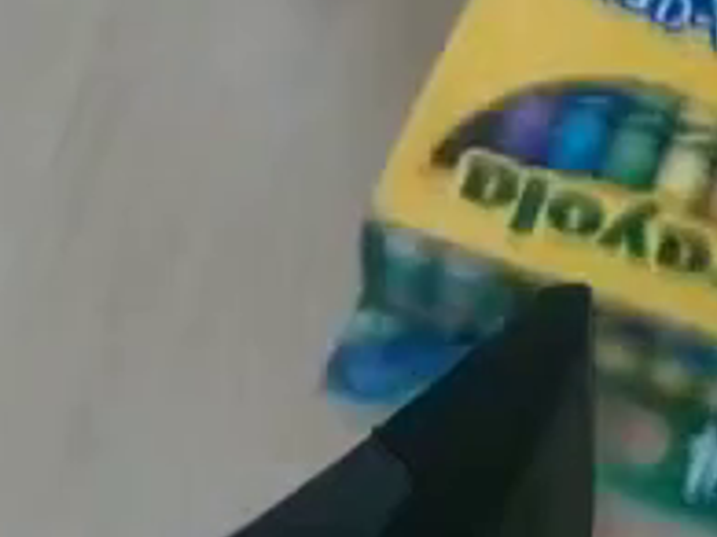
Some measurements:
**Estimate the camera's range to the point at x=391, y=343.**
19.2 cm

**Please tell me the depth of the point at x=167, y=123 as seen from the camera.**
20.6 cm

**Guess how far the point at x=93, y=126 is from the lens.**
20.6 cm

